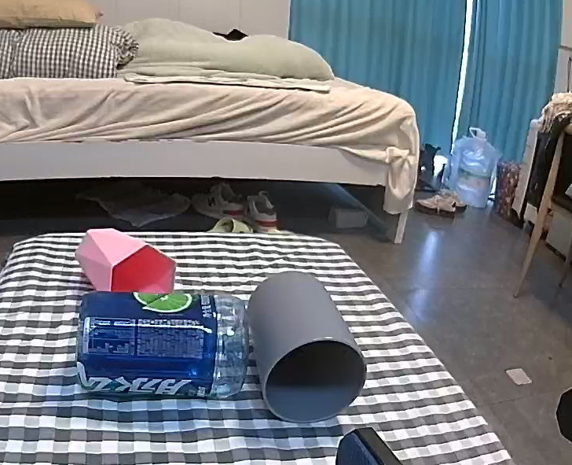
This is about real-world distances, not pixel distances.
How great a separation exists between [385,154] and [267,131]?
496 millimetres

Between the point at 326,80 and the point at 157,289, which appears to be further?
the point at 326,80

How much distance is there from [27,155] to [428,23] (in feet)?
10.48

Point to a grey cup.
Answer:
[304, 345]

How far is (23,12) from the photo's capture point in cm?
154.4

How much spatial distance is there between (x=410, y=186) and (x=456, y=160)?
126.7cm

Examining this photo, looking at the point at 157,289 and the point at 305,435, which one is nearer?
the point at 305,435

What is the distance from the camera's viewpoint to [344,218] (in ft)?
7.09

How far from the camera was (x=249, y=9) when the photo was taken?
304.2cm

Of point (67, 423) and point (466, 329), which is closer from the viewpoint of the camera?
point (67, 423)

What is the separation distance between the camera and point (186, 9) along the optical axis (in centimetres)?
290.6

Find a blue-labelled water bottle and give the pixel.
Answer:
(159, 344)

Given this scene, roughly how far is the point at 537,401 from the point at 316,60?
1.78 m

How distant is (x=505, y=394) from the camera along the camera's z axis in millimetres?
1238

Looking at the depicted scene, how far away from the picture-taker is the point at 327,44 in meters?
3.30

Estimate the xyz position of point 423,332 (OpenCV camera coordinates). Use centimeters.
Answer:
(44.8, 29.6, 147.9)

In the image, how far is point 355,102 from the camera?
1.83 meters

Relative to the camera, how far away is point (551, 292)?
1.98m

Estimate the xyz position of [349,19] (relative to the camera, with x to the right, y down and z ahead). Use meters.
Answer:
(0.545, -1.527, 3.278)
